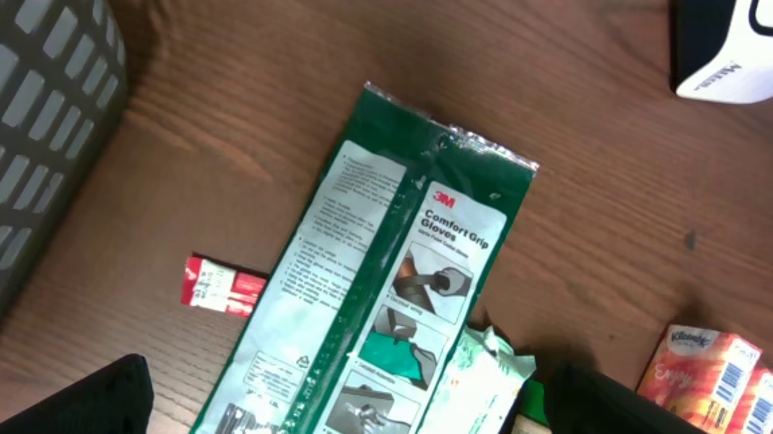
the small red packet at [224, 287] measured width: 1.2 in
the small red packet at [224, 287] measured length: 2.1 in
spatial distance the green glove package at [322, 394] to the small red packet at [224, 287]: 3.9 in
